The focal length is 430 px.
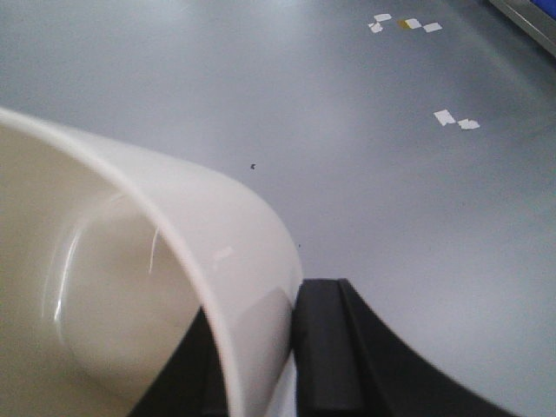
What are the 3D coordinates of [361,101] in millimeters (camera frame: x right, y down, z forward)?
(317, -350, 1612)

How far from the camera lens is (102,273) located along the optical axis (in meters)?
0.166

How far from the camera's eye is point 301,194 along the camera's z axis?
49.57 inches

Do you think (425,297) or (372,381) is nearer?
(372,381)

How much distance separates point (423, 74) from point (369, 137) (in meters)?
0.268

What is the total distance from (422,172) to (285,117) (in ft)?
1.742

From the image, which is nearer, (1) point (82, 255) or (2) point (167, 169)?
(2) point (167, 169)

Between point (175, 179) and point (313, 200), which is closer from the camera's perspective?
point (175, 179)

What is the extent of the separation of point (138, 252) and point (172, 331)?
0.107 feet

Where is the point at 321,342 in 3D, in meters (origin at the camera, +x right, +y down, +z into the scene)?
(0.009, 0.031, 0.090)

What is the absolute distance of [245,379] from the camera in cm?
7.7

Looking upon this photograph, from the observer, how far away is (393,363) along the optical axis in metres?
0.079

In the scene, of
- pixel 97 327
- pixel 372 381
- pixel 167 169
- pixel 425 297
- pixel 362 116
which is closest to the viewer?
pixel 372 381

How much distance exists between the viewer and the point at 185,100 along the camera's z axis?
1584mm

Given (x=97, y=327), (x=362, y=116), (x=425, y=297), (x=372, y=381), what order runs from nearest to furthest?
(x=372, y=381)
(x=97, y=327)
(x=425, y=297)
(x=362, y=116)

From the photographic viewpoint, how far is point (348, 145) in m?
1.488

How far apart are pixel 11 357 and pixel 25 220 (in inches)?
2.07

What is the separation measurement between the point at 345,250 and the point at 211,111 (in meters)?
0.743

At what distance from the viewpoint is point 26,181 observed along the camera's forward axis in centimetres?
13.9

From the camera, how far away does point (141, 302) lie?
16.6 cm

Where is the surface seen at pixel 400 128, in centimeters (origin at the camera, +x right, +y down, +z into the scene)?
(43.0, -23.2, 150.7)

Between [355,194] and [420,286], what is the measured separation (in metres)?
0.341

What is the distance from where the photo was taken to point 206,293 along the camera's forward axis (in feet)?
0.248
